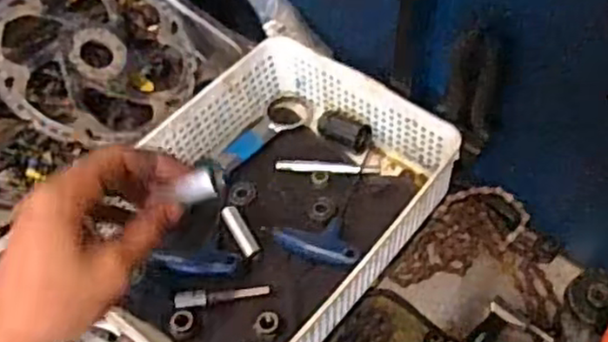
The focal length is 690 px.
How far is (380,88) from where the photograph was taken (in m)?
0.683

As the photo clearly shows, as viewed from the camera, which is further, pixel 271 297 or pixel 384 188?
pixel 384 188

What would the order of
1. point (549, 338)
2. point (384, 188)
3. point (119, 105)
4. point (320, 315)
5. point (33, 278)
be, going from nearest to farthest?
point (33, 278)
point (320, 315)
point (549, 338)
point (384, 188)
point (119, 105)

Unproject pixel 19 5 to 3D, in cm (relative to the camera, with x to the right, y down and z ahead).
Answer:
(-28.3, -16.4, 71.8)

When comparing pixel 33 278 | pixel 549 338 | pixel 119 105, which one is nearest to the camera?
pixel 33 278

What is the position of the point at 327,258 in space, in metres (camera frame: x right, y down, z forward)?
(0.022, 0.081, 0.637)

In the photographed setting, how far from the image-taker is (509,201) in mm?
670

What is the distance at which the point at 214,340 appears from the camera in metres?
0.604

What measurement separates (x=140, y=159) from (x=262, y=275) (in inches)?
9.63

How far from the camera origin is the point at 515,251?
0.673 metres

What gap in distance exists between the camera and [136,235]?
0.408 meters

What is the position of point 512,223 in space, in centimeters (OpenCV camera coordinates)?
(20.6, 5.1, 66.4)

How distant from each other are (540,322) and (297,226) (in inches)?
9.87

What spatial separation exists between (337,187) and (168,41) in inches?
9.72

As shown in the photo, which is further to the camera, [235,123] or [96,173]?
[235,123]

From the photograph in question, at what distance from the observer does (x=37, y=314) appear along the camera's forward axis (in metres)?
0.367

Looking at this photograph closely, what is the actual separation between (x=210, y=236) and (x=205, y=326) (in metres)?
0.089

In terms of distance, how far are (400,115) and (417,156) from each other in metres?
0.047

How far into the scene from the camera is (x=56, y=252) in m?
0.377

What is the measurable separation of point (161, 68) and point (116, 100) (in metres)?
0.062

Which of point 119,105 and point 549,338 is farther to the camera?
point 119,105

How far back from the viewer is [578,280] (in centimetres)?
63.6

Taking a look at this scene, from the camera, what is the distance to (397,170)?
703 millimetres
